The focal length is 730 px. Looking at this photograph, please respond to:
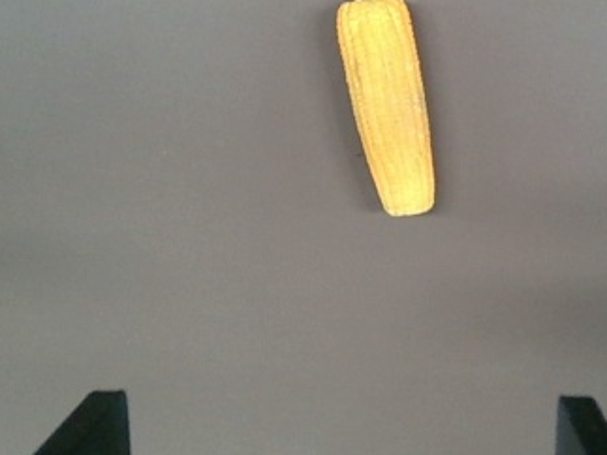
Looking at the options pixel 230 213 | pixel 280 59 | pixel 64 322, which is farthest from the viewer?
pixel 64 322

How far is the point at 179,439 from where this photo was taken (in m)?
0.607

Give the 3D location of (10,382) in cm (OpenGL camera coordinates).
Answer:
(-22.3, -11.7, -60.6)

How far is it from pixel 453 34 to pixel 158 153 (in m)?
0.230

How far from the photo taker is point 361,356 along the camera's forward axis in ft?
1.880

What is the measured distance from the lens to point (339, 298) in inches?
22.11

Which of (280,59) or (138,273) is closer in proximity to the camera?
(280,59)

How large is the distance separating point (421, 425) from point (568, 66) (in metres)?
0.300

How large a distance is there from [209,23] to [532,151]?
25.0 cm

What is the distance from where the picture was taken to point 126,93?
1.749 ft

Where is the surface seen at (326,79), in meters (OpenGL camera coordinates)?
(0.016, 0.106, -0.516)

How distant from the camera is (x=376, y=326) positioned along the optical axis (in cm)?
56.5

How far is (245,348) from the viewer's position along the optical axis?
580 millimetres

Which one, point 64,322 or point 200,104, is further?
point 64,322

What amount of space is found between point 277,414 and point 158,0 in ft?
1.066

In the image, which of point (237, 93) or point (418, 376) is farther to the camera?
point (418, 376)

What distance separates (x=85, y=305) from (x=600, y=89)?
416 mm

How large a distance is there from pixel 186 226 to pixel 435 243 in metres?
0.185

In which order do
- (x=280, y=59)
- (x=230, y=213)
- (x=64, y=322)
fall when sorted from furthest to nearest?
(x=64, y=322), (x=230, y=213), (x=280, y=59)

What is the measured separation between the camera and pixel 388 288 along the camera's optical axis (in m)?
0.556

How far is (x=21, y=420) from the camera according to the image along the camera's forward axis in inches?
24.19

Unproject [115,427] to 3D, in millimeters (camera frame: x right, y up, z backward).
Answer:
(-37, -39, -155)

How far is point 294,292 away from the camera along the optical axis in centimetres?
56.4
